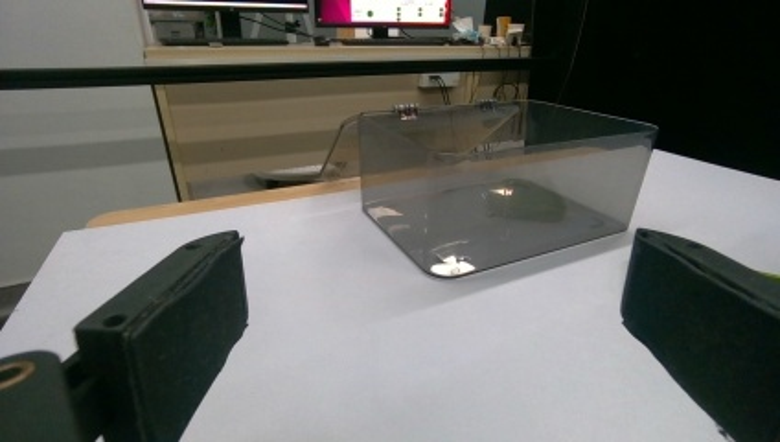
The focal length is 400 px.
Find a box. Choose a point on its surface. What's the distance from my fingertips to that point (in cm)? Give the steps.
Where the fingertips would meet: pixel (425, 247), depth ≈ 11.4 cm
Box: pixel (503, 181), depth ≈ 28.5 cm
Ahead = object depth - fingertip depth = 28.5 - 11.4 = 17.1 cm
Right of the fingertips ≈ 7.0 cm
Down from the fingertips ≈ -3.5 cm
Total distance = √(ahead² + right² + down²) = √(17.1² + 7.0² + (-3.5)²) = 18.8 cm
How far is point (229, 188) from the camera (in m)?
1.44
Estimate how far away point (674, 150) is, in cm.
134.0
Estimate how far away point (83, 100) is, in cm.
113.3
